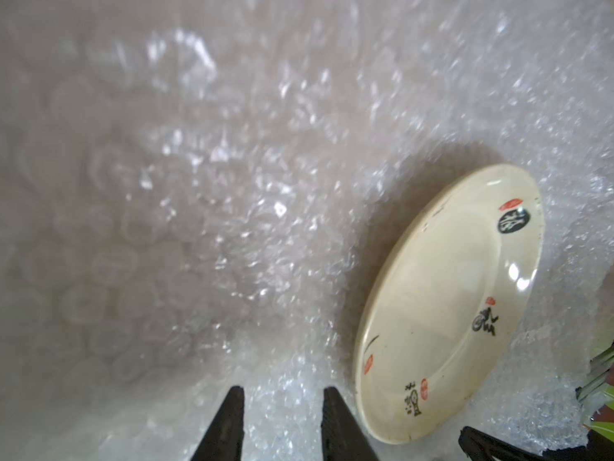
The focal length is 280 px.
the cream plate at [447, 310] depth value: 17.6cm
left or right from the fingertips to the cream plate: right
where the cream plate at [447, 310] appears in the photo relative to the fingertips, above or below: above
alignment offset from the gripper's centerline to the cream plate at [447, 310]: 10.5cm to the right, 2.6cm down
